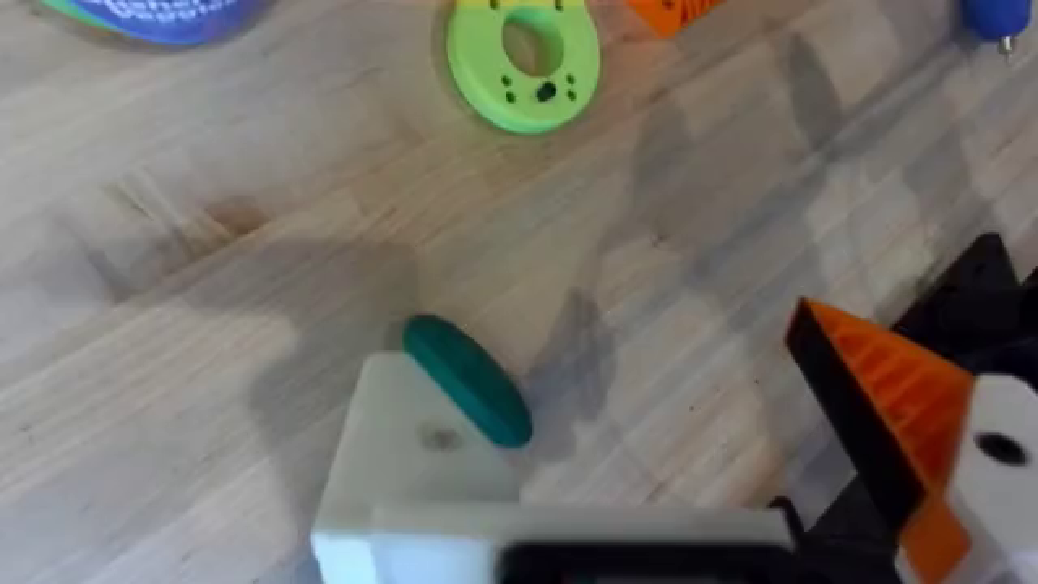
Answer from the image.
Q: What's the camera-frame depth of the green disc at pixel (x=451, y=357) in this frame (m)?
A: around 0.289m
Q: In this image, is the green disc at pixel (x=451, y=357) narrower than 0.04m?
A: yes
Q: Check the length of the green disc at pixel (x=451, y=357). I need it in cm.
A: around 8.8cm
